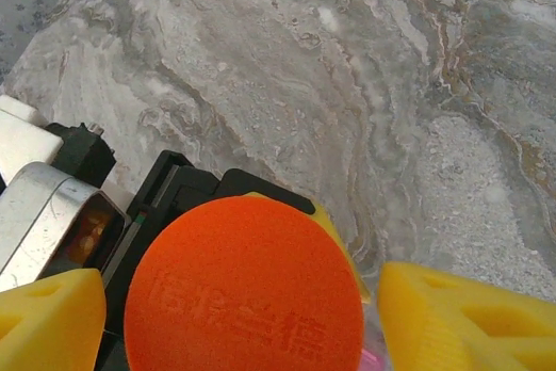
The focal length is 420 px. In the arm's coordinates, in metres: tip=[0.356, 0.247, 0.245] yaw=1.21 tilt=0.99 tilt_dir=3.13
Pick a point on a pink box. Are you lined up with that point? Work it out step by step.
Pink box: pixel (370, 363)
Going straight down, the gripper lands at: (240, 284)
Gap right in the picture ≈ -0.020 m (as if seen from straight overhead; perspective puts the point's pixel right of the landing spot)
Gap up in the picture ≈ -0.028 m
Picture right, in the arm's axes = (cos(yaw), sin(yaw)) = (cos(1.21), sin(1.21)) = (0.353, 0.936)
Picture up, in the arm's axes = (-sin(yaw), cos(yaw)) = (-0.936, 0.353)
Move = gap right × picture right + gap up × picture up = -0.020 × (0.353, 0.936) + (-0.028) × (-0.936, 0.353) = (0.019, -0.029) m
Goal = tip + move = (0.356, 0.247) + (0.019, -0.029) = (0.375, 0.218) m
Distance to move = √(0.019² + (-0.029)²) = 0.035 m
Lined up (within 0.02 m)? 0.035 ≥ 0.02, so no
